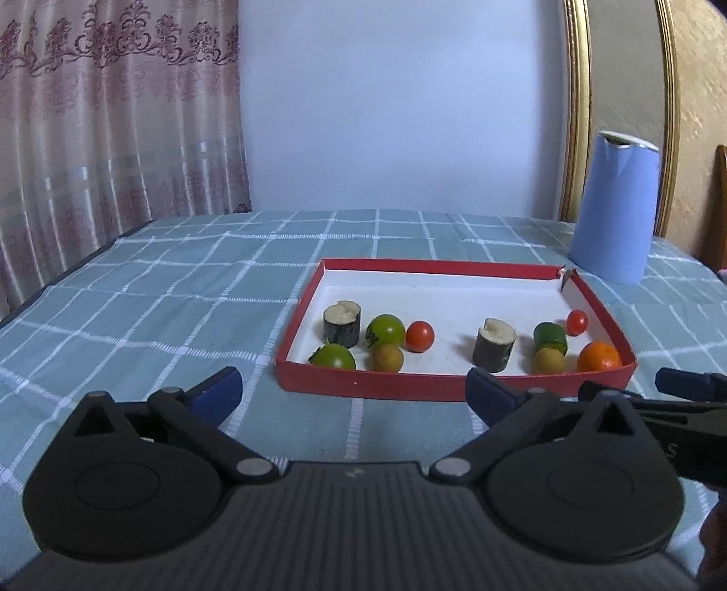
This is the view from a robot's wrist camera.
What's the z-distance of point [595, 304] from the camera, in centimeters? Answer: 31.1 centimeters.
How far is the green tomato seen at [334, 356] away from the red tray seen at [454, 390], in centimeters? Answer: 9.5 centimeters.
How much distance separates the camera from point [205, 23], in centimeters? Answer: 91.3 centimeters.
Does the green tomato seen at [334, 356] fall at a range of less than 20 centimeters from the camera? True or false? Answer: False.
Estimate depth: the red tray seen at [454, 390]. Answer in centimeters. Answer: 23.9 centimeters.
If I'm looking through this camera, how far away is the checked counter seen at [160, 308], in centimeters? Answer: 37.4 centimeters.
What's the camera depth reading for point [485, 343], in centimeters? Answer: 26.6 centimeters.
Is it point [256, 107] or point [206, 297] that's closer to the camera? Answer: Point [206, 297].
